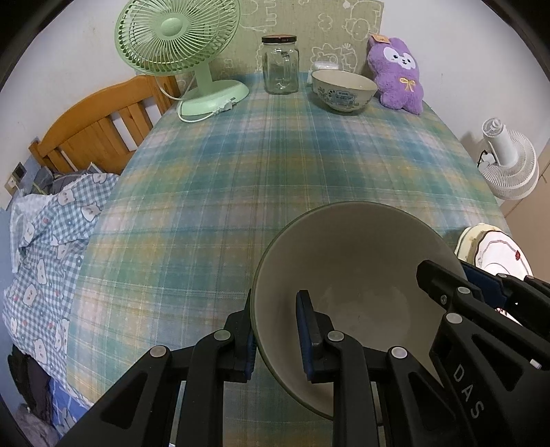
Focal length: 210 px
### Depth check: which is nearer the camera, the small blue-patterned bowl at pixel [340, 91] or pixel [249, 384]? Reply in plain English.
Measured from the camera, the closer of the small blue-patterned bowl at pixel [340, 91] and pixel [249, 384] is pixel [249, 384].

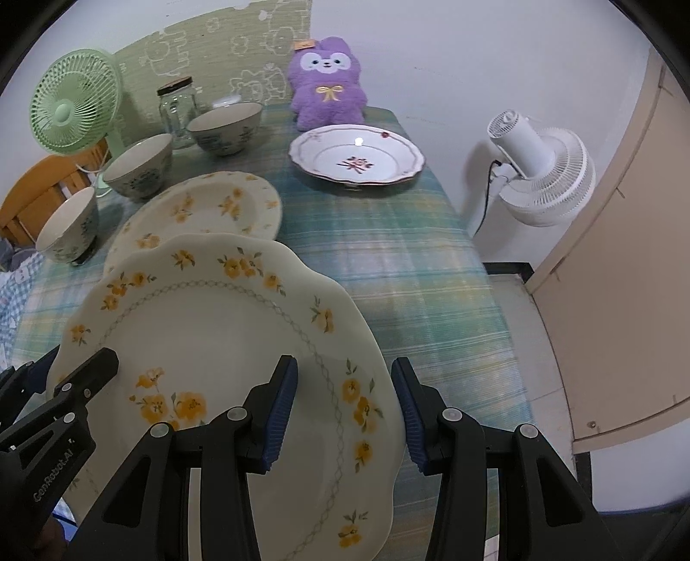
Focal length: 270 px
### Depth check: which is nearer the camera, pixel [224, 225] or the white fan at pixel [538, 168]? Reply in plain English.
Measured from the camera, the closer of pixel [224, 225] and the white fan at pixel [538, 168] is pixel [224, 225].

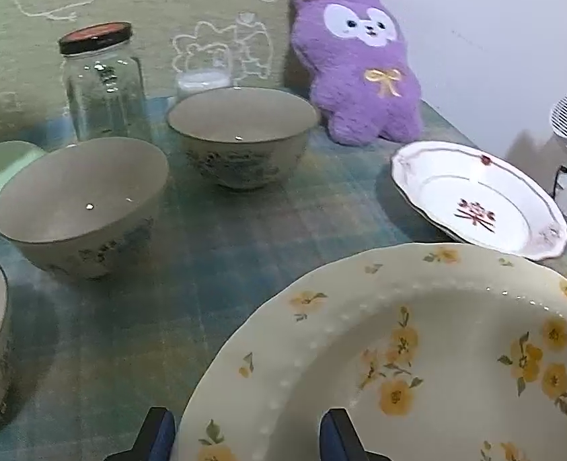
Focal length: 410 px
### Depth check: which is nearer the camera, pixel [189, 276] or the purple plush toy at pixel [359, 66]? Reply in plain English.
Measured from the camera, the closer of pixel [189, 276] and the purple plush toy at pixel [359, 66] is pixel [189, 276].

